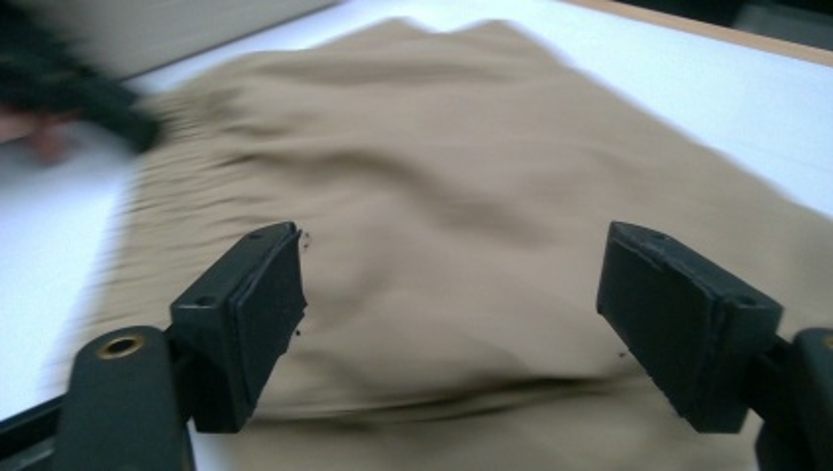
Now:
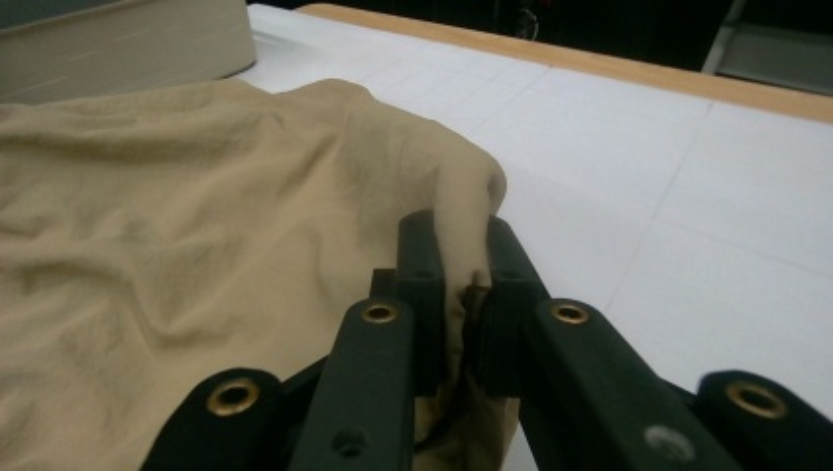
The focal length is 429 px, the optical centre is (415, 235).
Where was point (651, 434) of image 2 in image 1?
on the gripper
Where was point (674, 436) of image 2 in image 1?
on the gripper
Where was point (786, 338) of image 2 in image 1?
out of view
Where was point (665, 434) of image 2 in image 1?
on the gripper
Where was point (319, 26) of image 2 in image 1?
out of view
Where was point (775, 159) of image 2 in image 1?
out of view
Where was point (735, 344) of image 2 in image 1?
out of view
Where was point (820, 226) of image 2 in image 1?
out of view
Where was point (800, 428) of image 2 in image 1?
on the gripper
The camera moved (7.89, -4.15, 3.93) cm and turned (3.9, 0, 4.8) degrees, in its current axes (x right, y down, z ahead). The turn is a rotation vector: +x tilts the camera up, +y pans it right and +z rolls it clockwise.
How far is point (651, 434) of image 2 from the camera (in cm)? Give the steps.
Match in image 1: it moves with the camera, so can't triangulate
Depth by eye ≈ 4.7 cm
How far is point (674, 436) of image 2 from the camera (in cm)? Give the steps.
Match in image 1: it moves with the camera, so can't triangulate
Depth by eye ≈ 4.6 cm
